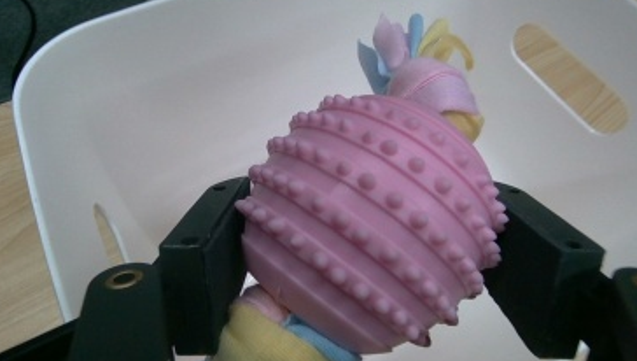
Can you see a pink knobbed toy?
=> yes
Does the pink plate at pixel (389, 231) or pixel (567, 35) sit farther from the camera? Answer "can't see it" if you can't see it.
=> can't see it
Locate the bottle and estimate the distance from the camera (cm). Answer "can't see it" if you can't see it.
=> can't see it
